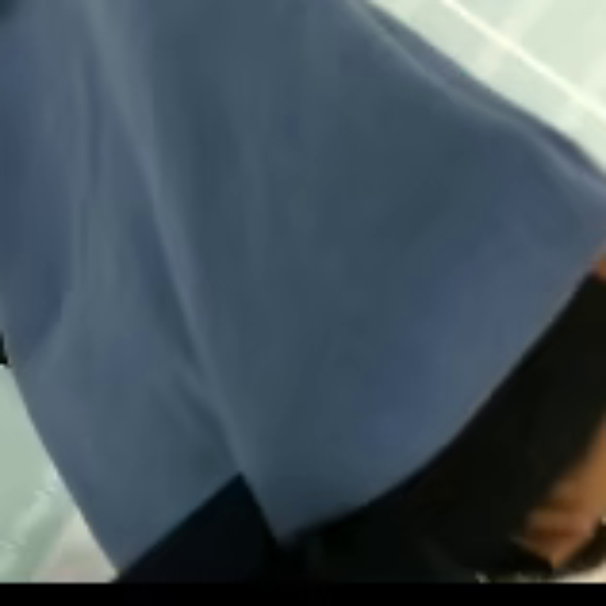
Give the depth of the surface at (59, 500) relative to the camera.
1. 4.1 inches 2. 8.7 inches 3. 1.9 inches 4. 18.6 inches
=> 4.
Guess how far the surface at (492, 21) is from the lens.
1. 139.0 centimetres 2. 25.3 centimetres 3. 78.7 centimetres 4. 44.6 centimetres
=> 4.
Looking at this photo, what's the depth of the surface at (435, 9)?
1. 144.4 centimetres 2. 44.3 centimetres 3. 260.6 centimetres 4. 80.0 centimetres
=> 2.
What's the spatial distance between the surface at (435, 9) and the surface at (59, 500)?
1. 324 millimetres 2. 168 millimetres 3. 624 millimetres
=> 1.
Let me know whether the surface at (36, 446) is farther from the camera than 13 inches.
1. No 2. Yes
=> 2.
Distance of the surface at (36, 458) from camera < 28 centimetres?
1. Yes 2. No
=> 2.
